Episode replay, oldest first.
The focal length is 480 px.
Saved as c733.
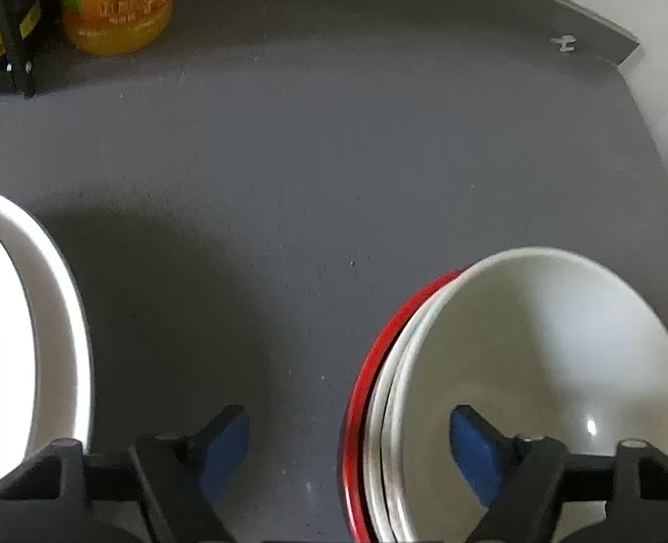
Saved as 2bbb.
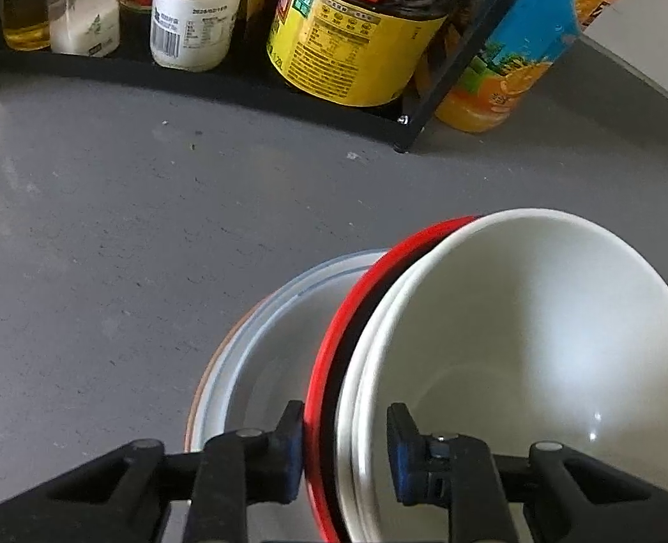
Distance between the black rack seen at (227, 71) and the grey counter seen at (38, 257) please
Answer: 17.4 cm.
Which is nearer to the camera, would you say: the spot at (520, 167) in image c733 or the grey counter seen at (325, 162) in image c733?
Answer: The grey counter seen at (325, 162) in image c733.
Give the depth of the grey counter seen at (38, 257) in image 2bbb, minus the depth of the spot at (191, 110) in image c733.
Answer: -6.8 cm.
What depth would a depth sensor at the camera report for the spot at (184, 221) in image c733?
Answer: 26.3 cm.
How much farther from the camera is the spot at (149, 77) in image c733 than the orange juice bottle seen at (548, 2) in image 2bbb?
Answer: 6.2 cm.
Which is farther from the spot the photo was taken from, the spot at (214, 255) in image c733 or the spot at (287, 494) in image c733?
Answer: The spot at (214, 255) in image c733.
